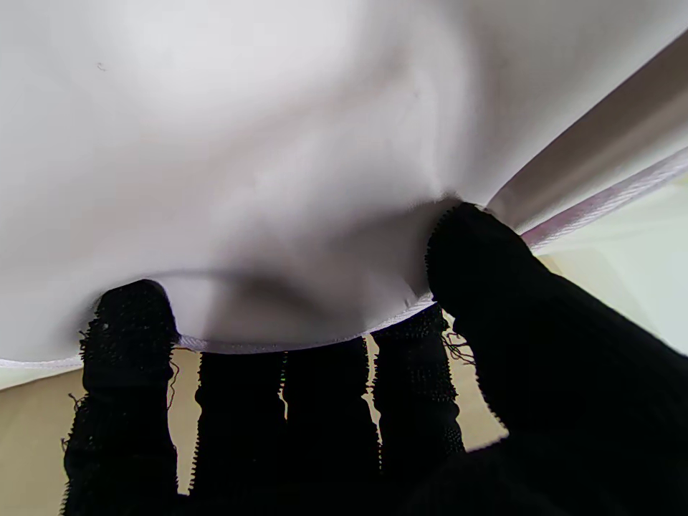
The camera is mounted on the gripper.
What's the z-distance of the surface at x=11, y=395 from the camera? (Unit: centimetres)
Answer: Approximately 25.9 centimetres.
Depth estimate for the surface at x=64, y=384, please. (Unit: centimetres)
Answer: The camera is 26.8 centimetres from the surface at x=64, y=384.
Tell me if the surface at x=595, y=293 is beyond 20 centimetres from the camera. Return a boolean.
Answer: True
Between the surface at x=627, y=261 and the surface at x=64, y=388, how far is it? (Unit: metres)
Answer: ~0.479 metres
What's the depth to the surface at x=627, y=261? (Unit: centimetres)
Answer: 37.4 centimetres from the camera.
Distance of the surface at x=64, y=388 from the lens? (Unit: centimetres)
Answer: It's 26.7 centimetres away.
